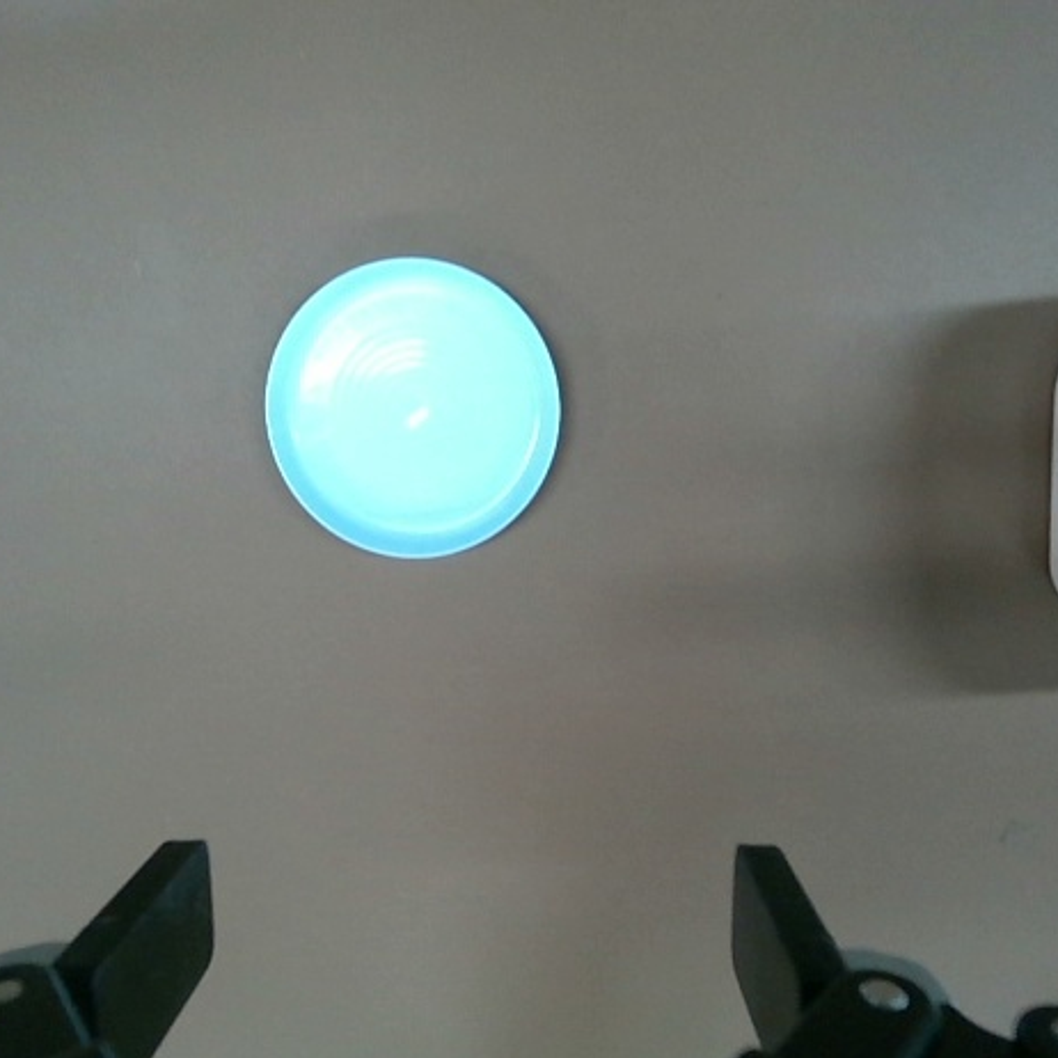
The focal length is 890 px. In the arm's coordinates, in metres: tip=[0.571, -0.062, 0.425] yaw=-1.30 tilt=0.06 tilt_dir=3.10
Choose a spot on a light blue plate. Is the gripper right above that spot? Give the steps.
Light blue plate: pixel (411, 390)
Where the gripper would land: (524, 557)
Gap right in the picture ≈ -0.070 m
Gap up in the picture ≈ 0.111 m
Picture right, in the arm's axes = (cos(yaw), sin(yaw)) = (cos(-1.30), sin(-1.30)) = (0.267, -0.964)
Picture up, in the arm's axes = (-sin(yaw), cos(yaw)) = (0.964, 0.267)
Move = gap right * picture right + gap up * picture up = -0.070 * (0.267, -0.964) + 0.111 * (0.964, 0.267) = (0.088, 0.097) m
Target = tip + move = (0.571, -0.062) + (0.088, 0.097) = (0.659, 0.035) m
Distance to move = sqrt(0.088^2 + 0.097^2) = 0.131 m
Lined up (within 0.02 m)? 0.131 >= 0.02, so no
